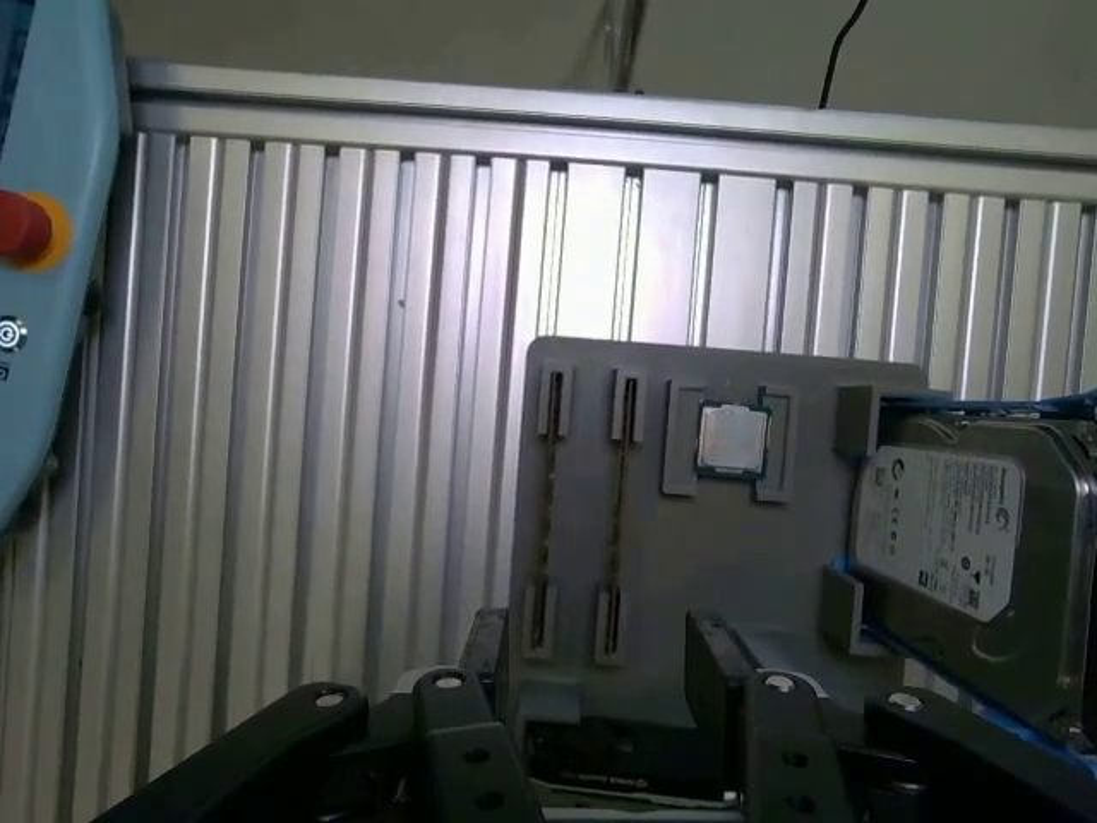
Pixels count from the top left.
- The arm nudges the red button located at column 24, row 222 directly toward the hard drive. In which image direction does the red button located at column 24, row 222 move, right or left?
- right
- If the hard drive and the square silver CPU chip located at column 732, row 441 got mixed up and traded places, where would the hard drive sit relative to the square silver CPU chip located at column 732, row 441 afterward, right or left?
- left
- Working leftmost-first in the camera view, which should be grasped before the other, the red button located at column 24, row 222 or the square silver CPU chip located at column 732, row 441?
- the red button
